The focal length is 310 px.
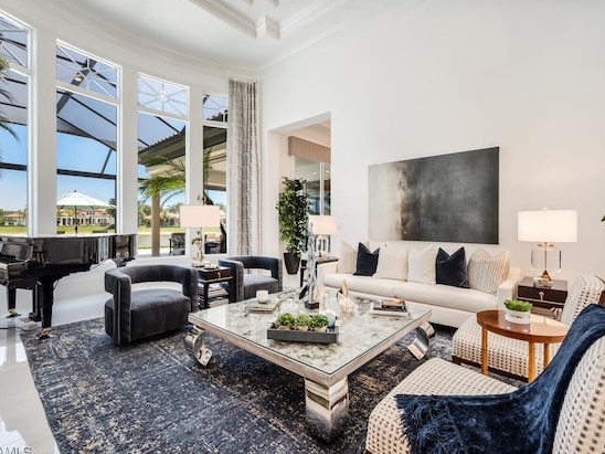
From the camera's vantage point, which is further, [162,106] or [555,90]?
[162,106]

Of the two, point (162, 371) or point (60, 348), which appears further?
point (60, 348)

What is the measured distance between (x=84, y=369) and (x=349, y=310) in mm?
2112

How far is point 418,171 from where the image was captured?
424 cm

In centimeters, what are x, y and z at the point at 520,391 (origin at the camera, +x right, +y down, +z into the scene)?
(88, 66, 122)

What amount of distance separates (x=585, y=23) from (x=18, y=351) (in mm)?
6240

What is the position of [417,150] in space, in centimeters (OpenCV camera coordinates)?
(160, -105, 428)

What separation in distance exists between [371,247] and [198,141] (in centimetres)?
392

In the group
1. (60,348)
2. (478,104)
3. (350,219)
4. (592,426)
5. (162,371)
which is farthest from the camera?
(350,219)

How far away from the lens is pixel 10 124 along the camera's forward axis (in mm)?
4289

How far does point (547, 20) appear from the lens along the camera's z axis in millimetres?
3301

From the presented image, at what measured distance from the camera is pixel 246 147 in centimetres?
639

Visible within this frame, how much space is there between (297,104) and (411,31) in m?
2.25

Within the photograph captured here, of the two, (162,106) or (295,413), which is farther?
(162,106)

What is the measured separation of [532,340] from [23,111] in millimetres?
6229

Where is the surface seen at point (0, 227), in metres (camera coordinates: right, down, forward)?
(-3.97, 0.00, 4.17)

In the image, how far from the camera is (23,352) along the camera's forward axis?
276cm

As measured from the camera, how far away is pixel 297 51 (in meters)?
5.73

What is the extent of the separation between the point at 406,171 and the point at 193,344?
3440mm

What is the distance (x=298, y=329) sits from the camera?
1.97 m

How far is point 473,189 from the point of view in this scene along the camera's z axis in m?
3.77

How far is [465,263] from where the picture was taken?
3.50 meters

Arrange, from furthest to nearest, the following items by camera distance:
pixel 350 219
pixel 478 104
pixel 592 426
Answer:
pixel 350 219
pixel 478 104
pixel 592 426
